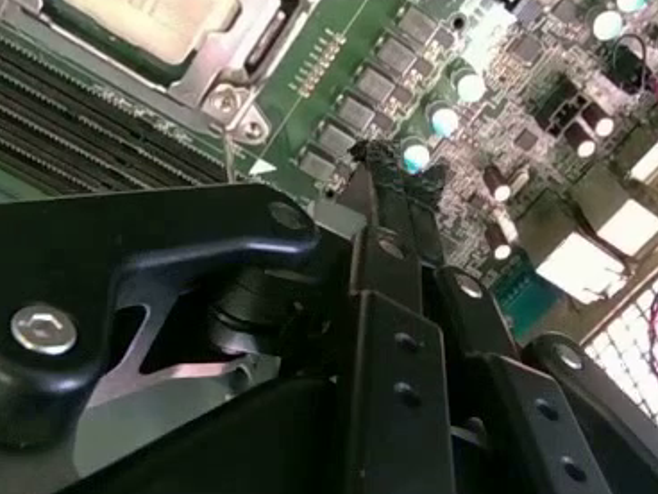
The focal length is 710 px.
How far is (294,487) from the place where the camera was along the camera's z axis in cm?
7.2

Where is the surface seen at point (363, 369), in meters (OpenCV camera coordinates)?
(0.004, 0.014, 0.082)

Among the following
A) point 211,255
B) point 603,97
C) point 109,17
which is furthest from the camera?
point 603,97

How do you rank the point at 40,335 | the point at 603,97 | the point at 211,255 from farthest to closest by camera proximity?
the point at 603,97 → the point at 211,255 → the point at 40,335

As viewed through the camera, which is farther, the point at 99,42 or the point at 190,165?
the point at 190,165

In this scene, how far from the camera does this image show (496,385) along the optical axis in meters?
0.09

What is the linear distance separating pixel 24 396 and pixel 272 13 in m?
0.15

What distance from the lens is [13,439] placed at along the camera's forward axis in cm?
7.0

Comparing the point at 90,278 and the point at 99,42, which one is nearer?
the point at 90,278

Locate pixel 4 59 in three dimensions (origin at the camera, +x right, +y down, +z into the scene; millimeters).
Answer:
(-93, -54, 203)

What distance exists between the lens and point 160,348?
10.3 cm

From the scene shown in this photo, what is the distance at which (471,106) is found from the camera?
0.21 meters

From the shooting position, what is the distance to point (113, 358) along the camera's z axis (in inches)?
3.69

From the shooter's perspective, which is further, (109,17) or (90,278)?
(109,17)

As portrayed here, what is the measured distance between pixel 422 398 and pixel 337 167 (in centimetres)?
14.7

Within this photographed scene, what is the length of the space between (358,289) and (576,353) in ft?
0.14

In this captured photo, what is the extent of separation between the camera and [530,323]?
24.4 cm

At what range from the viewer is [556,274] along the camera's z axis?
0.21 meters

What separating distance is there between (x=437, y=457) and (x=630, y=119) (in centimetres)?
17.6

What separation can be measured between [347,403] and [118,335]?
0.04m

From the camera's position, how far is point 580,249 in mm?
210

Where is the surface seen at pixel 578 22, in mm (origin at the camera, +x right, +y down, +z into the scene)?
(72, -65, 203)

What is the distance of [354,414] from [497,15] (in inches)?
6.23
